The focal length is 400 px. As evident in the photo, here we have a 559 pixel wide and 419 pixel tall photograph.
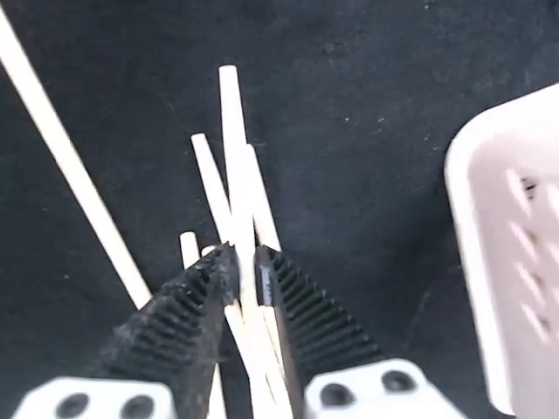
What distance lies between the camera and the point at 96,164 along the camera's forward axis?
12.1cm

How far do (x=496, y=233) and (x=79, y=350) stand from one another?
0.151 meters

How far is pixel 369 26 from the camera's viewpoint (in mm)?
117

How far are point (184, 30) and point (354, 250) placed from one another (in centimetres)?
9.1

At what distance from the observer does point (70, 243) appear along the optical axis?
128mm

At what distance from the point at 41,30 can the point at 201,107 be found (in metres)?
0.046

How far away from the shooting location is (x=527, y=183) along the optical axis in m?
0.115

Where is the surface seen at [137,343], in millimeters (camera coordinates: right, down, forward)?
(-30, 31, 88)

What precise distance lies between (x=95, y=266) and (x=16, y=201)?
0.031m

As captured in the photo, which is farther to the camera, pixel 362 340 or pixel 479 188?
pixel 479 188

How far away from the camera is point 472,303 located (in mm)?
156

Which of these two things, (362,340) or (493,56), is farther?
(493,56)

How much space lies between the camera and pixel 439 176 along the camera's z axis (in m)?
0.137

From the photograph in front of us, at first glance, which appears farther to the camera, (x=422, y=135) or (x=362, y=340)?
(x=422, y=135)

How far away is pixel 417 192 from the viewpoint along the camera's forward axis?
5.44 inches

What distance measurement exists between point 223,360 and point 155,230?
0.056 meters

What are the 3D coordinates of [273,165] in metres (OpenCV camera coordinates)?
(0.000, -0.012, 0.126)

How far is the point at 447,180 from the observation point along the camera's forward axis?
137mm

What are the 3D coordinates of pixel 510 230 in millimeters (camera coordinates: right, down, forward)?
(75, 8, 127)

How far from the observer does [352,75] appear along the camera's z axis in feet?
0.394

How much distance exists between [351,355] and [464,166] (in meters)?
0.082
